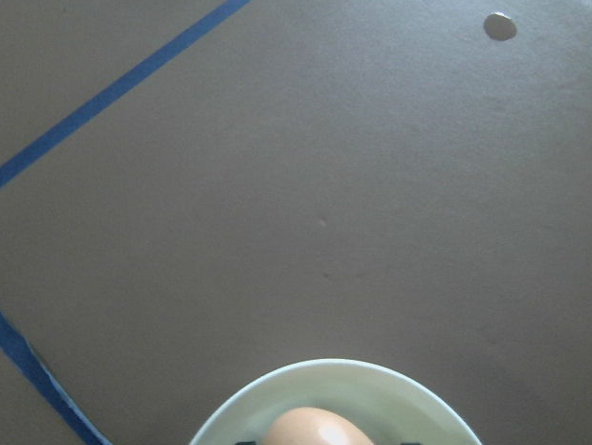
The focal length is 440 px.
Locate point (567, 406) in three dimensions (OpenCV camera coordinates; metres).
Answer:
(0.124, 0.084, 0.201)

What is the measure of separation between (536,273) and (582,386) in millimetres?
55

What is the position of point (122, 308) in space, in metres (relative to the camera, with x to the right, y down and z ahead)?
(-0.080, 0.040, 0.206)

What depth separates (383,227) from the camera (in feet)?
0.748

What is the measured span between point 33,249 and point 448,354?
0.664 feet

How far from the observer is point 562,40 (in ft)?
0.926

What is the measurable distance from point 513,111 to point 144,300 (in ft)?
0.746

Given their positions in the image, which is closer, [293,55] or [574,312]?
[574,312]

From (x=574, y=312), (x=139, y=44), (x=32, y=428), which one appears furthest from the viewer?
(x=139, y=44)

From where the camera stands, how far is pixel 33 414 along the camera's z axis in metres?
0.189

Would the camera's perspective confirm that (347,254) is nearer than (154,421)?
No

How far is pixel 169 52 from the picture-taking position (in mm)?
260

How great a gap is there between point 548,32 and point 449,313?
200 mm

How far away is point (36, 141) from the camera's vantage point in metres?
0.234

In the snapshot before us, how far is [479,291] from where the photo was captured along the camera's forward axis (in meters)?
0.218

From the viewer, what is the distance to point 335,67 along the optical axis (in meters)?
0.263

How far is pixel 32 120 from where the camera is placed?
0.780 feet

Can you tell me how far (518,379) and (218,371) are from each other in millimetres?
138

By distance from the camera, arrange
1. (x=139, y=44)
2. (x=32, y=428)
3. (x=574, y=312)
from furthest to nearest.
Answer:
(x=139, y=44) → (x=574, y=312) → (x=32, y=428)

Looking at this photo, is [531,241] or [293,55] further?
[293,55]

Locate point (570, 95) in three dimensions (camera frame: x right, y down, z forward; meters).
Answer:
(0.166, -0.077, 0.268)

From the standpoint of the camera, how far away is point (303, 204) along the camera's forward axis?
23.0 cm

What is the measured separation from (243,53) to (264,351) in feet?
0.559
